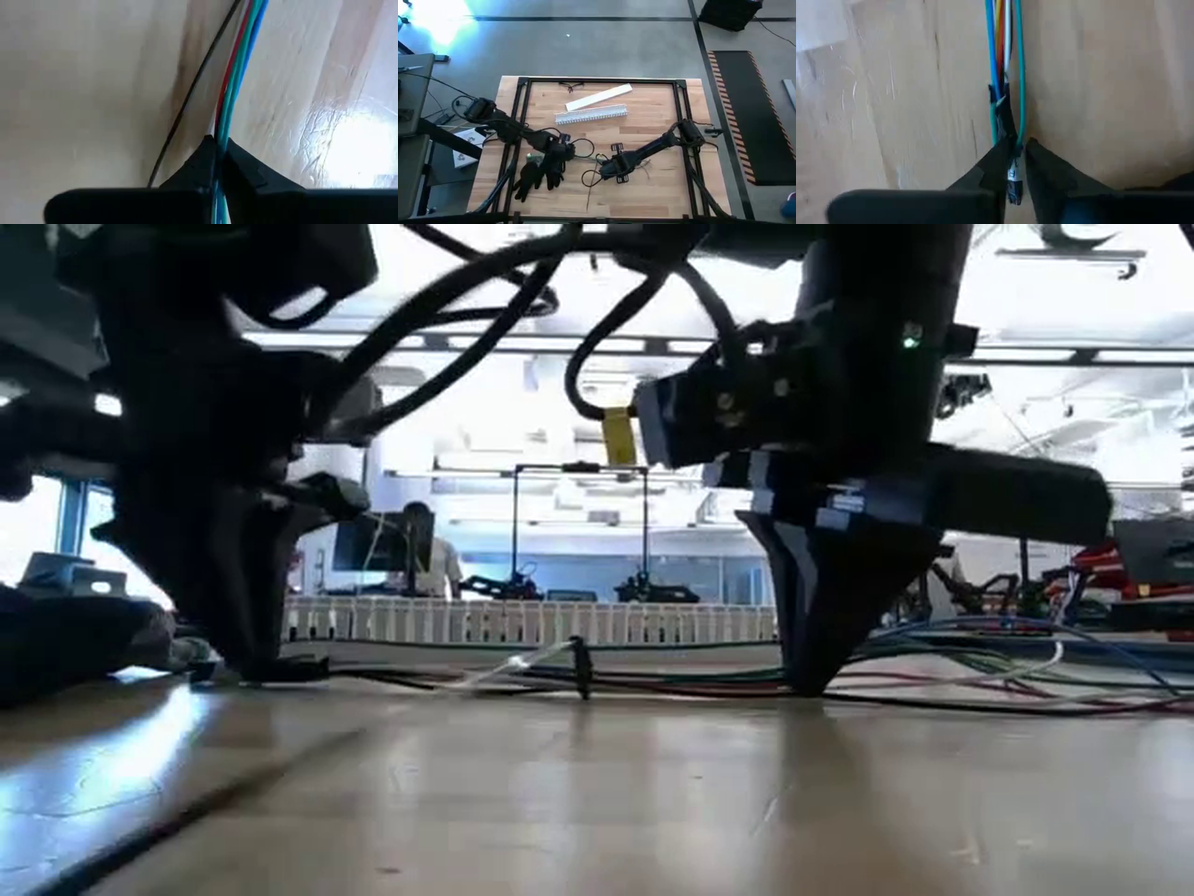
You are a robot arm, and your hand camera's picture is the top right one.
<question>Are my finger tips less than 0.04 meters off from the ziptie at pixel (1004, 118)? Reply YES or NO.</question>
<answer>YES.</answer>
